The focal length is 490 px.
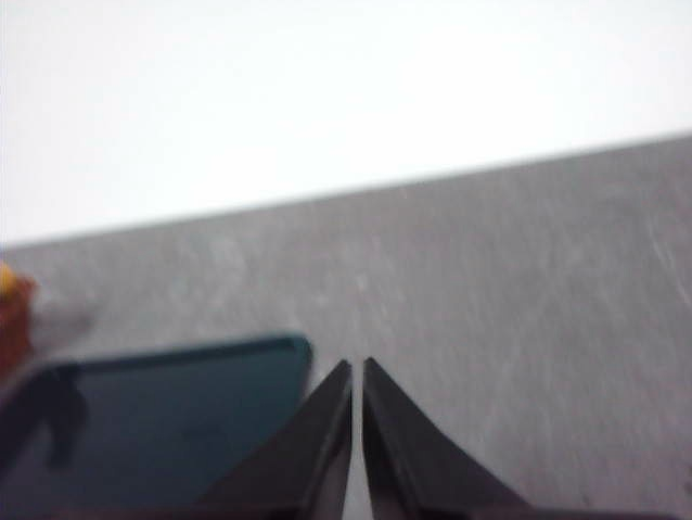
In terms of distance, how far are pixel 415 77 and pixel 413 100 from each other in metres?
0.030

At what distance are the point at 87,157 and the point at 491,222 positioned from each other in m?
0.595

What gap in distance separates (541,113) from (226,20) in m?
0.443

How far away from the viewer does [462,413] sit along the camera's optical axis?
0.327m

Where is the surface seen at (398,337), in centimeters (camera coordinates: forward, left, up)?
(41.3, -4.5, -6.5)

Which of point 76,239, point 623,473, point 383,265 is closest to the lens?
point 623,473

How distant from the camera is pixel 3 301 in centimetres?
45.4

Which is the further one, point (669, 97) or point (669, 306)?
point (669, 97)

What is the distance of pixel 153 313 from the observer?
20.88 inches

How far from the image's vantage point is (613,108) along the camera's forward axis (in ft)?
2.197

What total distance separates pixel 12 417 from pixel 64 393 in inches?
1.65

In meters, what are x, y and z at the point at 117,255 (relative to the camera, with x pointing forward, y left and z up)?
(0.697, 0.321, 0.006)

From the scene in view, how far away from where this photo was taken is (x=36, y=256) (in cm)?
75.6

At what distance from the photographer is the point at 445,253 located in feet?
1.720

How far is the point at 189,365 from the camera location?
16.99 inches

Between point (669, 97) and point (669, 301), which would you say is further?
point (669, 97)

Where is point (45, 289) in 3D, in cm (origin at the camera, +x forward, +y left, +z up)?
(64.3, 38.9, -3.8)

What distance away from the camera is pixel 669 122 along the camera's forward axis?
673 mm

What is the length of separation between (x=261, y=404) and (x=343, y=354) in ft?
0.253

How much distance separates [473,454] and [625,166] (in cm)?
50.2

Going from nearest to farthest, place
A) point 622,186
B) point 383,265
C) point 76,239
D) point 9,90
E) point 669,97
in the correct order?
point 383,265, point 622,186, point 669,97, point 9,90, point 76,239

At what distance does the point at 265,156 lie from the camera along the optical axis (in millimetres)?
728

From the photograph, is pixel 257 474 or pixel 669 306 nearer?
pixel 257 474
